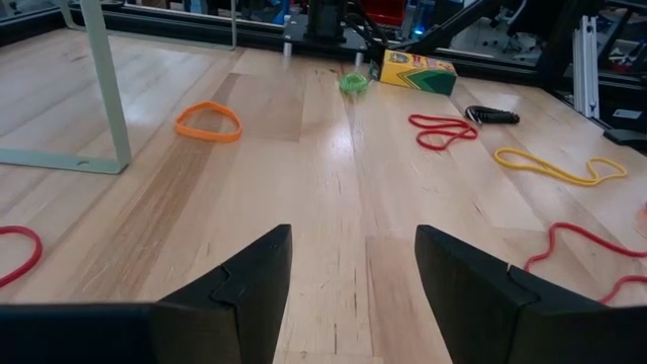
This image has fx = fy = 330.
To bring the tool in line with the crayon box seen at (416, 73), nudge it right.
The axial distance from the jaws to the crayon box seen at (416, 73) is 0.353 metres.
